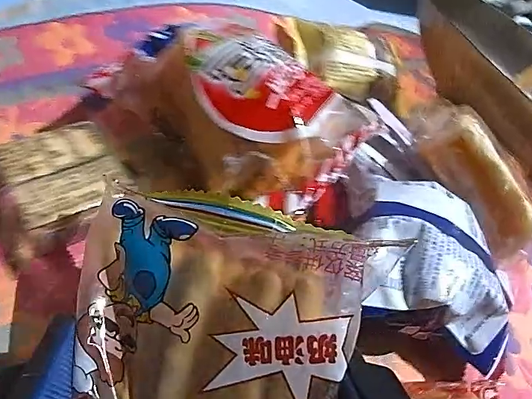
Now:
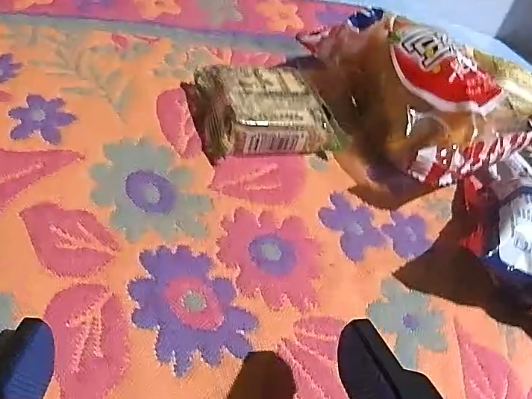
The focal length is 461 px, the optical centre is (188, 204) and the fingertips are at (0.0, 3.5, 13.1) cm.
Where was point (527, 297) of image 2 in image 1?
[394, 323]
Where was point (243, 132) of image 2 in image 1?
[38, 234]
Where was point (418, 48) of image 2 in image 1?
[227, 73]
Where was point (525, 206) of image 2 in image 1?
[379, 233]
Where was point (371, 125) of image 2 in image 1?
[184, 166]
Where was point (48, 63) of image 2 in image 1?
out of view
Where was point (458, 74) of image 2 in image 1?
[279, 94]
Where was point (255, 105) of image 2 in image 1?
[46, 194]
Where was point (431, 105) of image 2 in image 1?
[251, 141]
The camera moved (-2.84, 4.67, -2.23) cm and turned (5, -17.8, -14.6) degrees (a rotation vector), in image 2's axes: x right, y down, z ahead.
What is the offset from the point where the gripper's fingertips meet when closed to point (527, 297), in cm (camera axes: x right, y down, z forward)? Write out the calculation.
Match in image 1: (394, 323)
Lens distortion: significant, but it mostly cancels in the depth
Corrected for the turn = (394, 323) rotated by (-5, 17.8, 14.6) degrees = (555, 480)
Disparity in y = 480 − 297 = 183 px
Pixels from centre = 480 − 204 = 276 px
Depth = (focal length × move down − pixels from centre × move ahead) / disparity = (461 × 4.67 − 276 × (-2.23)) / 183 = (2152.87 − (-615.48)) / 183 = 2768.35 / 183 = 15.1 cm
Right of the camera ≈ 14.2 cm
Down from the camera ≈ 3.9 cm
From the fingertips = (right, down, depth) − fingertips = (14.2, 3.9, 15.1) − (0.0, 3.5, 13.1) = (14.2, 0.4, 2.0) cm
Is that point where the fingertips would close? no
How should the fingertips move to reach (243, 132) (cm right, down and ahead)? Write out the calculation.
Match in image 1: (38, 234)
Lens distortion: small
Corrected for the turn = (38, 234) rotated by (-5, 17.8, 14.6) degrees = (177, 253)
Disparity in y = 253 − 132 = 121 px
Pixels from centre = 253 − 204 = 49 px
Depth = (focal length × move down − pixels from centre × move ahead) / disparity = (461 × 4.67 − 49 × (-2.23)) / 121 = (2152.87 − (-109.27)) / 121 = 2262.14 / 121 = 18.7 cm
Right of the camera = (x − centre x) × depth / focal length = (243 − 188) × 18.7 / 461 = 2.2 cm
Down from the camera = (y − centre y) × depth / focal length = (132 − 204) × 18.7 / 461 = -2.9 cm
From the fingertips = (right, down, depth) − fingertips = (2.2, -2.9, 18.7) − (0.0, 3.5, 13.1) = (2.2, -6.4, 5.6) cm
Is that point where the fingertips would close? no
